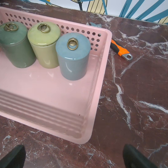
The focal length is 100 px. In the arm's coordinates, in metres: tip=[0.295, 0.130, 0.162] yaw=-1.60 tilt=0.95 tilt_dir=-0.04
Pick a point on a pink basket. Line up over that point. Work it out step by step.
Pink basket: pixel (98, 79)
Where the gripper would land: (72, 149)
Gap right in the image ≈ 0.049 m
Gap up in the image ≈ 0.113 m
Image right, in the arm's axes = (cos(yaw), sin(yaw)) = (cos(-1.60), sin(-1.60)) = (-0.029, -1.000)
Image up, in the arm's axes = (-sin(yaw), cos(yaw)) = (1.000, -0.029)
Move = gap right * image right + gap up * image up = 0.049 * (-0.029, -1.000) + 0.113 * (1.000, -0.029) = (0.112, -0.052) m
New position = tip + move = (0.295, 0.130) + (0.112, -0.052) = (0.407, 0.078) m
Length of the move = sqrt(0.112^2 + (-0.052)^2) = 0.123 m
Lined up to begin with (within 0.02 m)? 0.123 >= 0.02, so no
